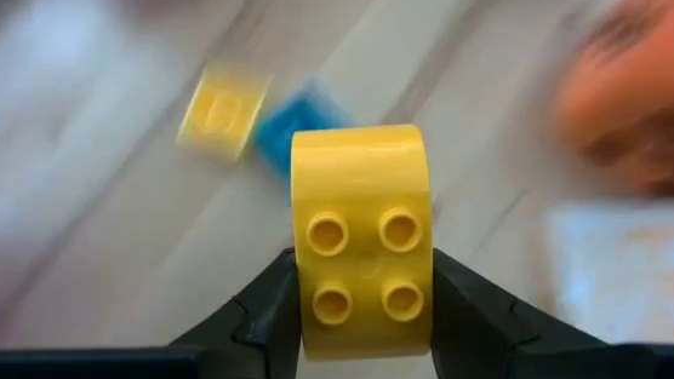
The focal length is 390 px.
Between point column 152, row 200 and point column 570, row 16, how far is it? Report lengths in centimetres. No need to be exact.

24

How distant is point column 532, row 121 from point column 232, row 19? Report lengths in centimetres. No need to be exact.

17

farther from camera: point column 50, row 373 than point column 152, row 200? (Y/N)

N

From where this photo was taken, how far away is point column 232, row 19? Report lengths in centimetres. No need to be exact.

21

